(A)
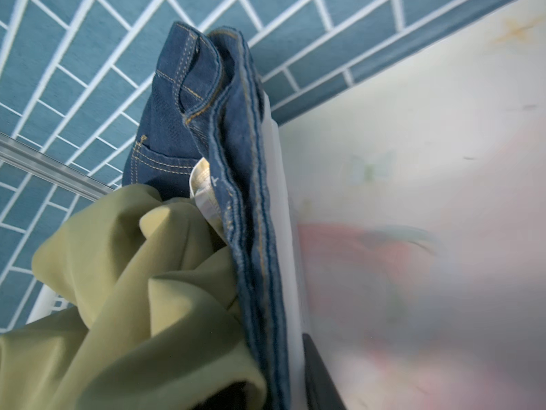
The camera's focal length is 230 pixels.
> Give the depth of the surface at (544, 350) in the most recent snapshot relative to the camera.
4.5 inches.
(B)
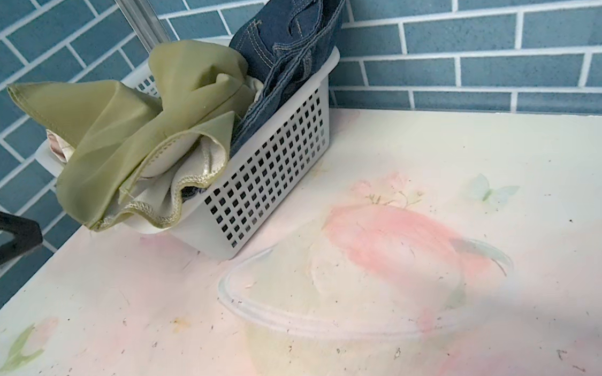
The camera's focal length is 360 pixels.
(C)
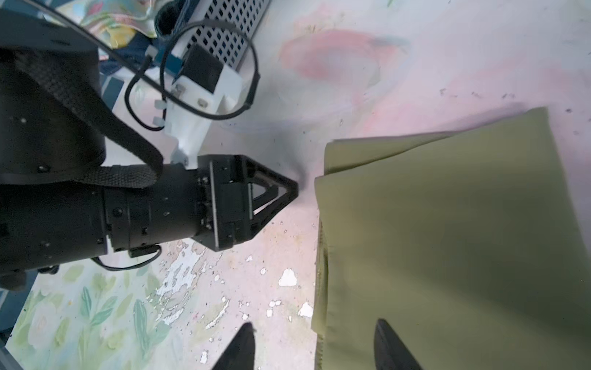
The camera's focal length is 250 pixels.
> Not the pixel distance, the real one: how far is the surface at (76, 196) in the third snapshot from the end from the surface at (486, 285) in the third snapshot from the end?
26.6 inches.
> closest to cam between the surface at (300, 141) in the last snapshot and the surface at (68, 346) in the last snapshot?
The surface at (300, 141) in the last snapshot.
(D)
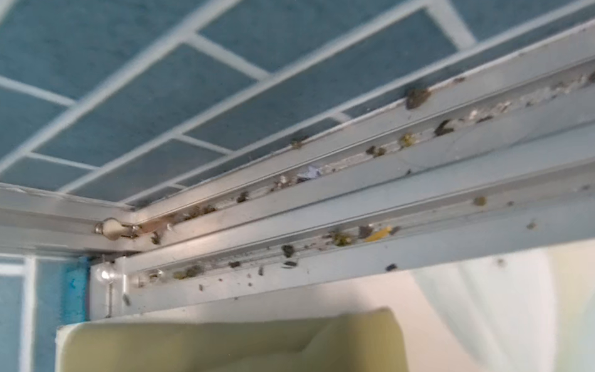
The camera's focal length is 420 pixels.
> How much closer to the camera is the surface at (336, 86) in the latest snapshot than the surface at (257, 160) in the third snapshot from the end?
7.0 inches.
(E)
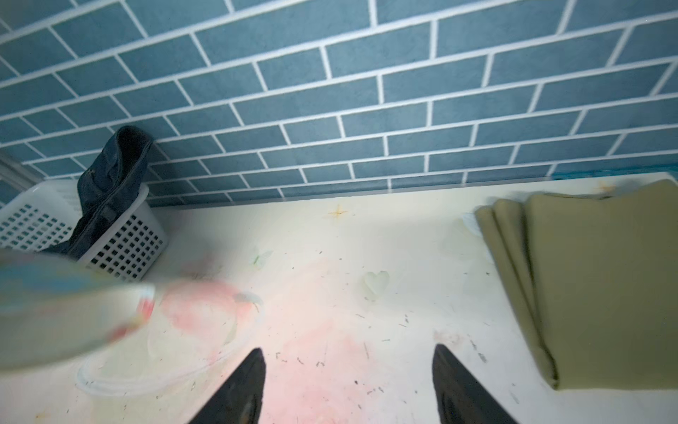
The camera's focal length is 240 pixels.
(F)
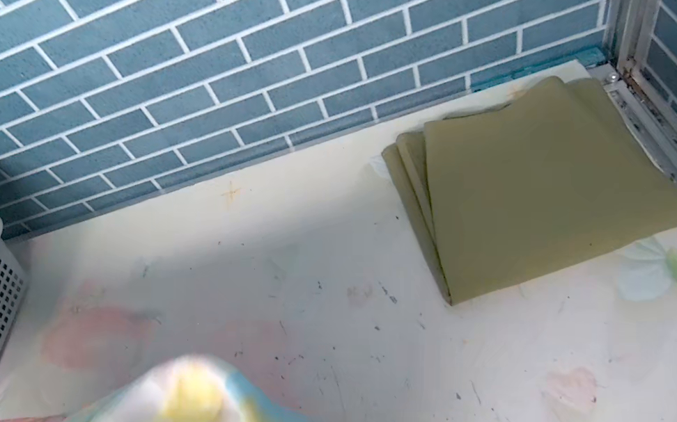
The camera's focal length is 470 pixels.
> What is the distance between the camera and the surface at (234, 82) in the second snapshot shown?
13.6 inches.
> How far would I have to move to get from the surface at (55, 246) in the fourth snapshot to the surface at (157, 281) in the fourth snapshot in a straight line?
3.3 inches.
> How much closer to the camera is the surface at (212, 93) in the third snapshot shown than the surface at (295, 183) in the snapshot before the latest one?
10.4 inches.
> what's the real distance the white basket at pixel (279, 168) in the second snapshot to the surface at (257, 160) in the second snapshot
1.6 inches.
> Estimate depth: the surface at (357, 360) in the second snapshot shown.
10.7 inches.
